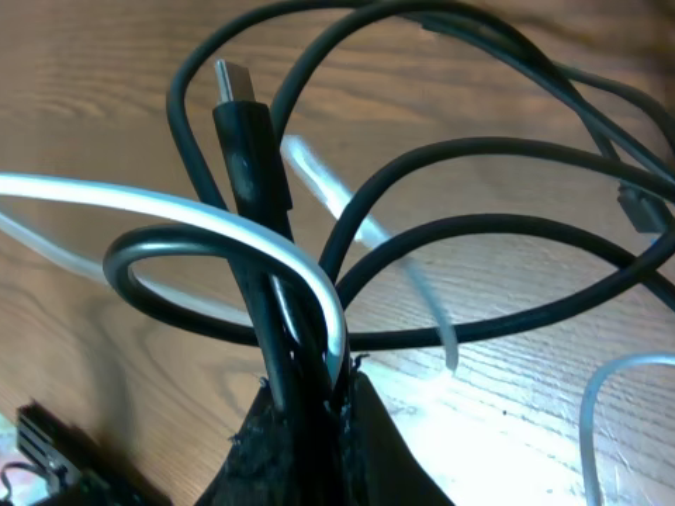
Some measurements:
Q: Estimate the real-world distance between the spot at (55, 405) and the spot at (601, 66).
A. 124.6 cm
B. 65.4 cm
A: B
Q: What's the depth to the spot at (33, 427)?
A. 32.8 cm
B. 54.9 cm
A: B
Q: Please compare the spot at (134, 132) and the spot at (362, 165) and say which is nearer to the camera.
A. the spot at (362, 165)
B. the spot at (134, 132)
A: A
Q: Between the spot at (601, 66) and the spot at (55, 405), how much farther out is the latter?
A. 32.8 cm
B. 91.2 cm
C. 54.7 cm
D. 152.1 cm
A: A
Q: What's the spatial distance between the spot at (13, 371) and the spot at (362, 165)?
A. 25.7 cm
B. 62.0 cm
C. 39.9 cm
D. 96.3 cm
A: B
Q: Estimate how far from the lens the spot at (13, 371) is.
A. 61.6 cm
B. 38.3 cm
C. 23.9 cm
D. 14.8 cm
A: A
Q: From the spot at (33, 427), how far is the spot at (134, 132)?
A. 10.7 cm
B. 26.2 cm
C. 41.0 cm
D. 16.7 cm
A: C
Q: Give the depth of the spot at (563, 259) relative to the camera.
A. 10.2 cm
B. 24.4 cm
C. 15.7 cm
A: B
